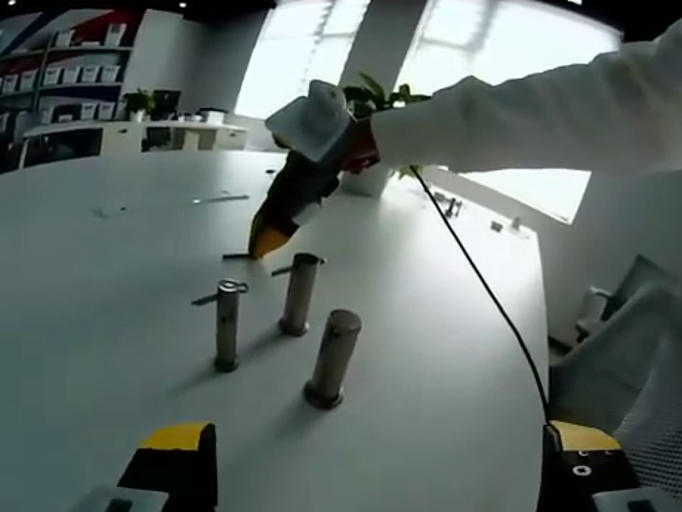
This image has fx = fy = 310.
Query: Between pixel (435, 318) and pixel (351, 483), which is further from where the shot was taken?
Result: Pixel (435, 318), by depth.
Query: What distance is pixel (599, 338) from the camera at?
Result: 9.7 in, roughly.
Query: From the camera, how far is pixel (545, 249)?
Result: I'd estimate 78.9 in.
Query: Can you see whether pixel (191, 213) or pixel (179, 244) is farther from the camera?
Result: Pixel (191, 213) is the more distant one.
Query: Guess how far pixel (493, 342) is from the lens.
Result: Estimated at 12.6 in.
